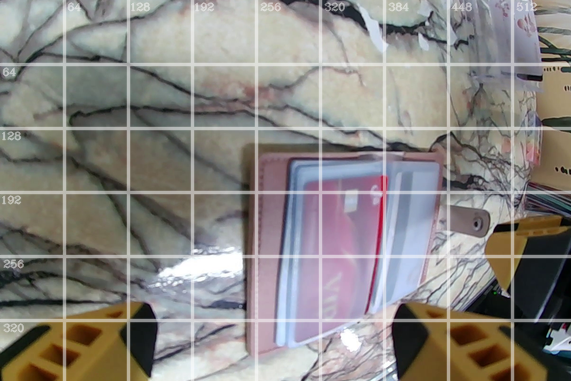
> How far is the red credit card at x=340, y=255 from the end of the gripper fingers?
6.8 cm
